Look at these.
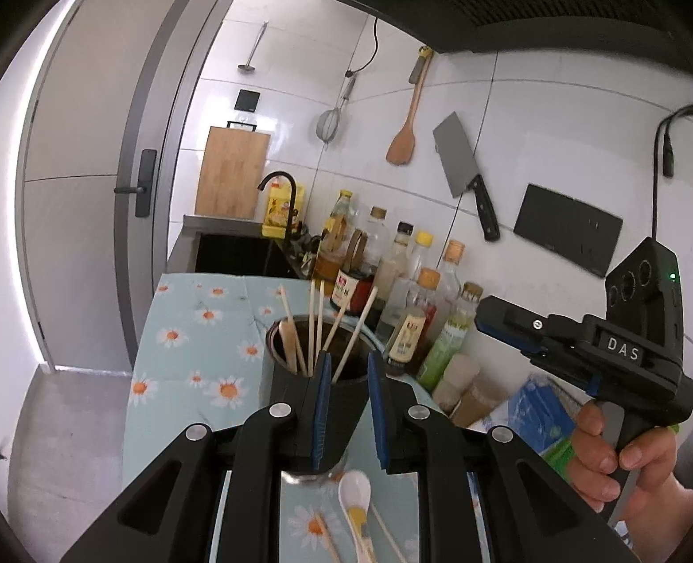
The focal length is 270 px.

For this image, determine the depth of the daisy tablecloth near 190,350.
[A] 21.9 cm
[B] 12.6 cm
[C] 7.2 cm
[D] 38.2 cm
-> D
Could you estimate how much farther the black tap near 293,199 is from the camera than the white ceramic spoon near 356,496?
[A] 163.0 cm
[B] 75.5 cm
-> B
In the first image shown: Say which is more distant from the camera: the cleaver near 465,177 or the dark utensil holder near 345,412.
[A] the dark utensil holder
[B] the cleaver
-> B
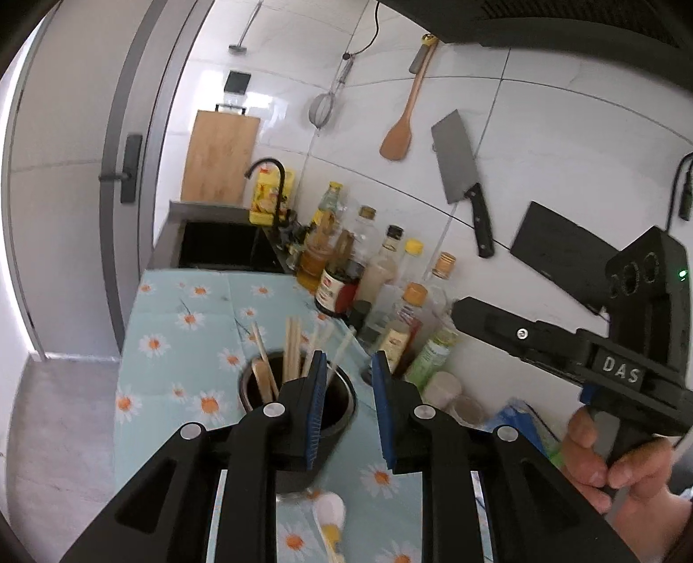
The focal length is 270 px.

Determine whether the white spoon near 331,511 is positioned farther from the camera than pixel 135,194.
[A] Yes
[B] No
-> B
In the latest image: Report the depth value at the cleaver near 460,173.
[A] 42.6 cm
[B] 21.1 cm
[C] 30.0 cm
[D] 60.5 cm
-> A
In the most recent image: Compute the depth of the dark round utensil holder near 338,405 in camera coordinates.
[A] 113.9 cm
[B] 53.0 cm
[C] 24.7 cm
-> C
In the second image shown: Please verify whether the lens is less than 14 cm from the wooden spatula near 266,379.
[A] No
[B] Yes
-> A
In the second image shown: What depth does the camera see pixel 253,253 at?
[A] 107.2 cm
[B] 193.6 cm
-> A
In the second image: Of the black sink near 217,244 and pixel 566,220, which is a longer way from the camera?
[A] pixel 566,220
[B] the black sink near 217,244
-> B
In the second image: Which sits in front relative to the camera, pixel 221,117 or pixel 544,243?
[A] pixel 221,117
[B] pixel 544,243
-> B
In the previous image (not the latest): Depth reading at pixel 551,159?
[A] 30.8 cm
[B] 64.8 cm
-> A
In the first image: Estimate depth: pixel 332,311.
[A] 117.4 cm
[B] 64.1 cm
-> B
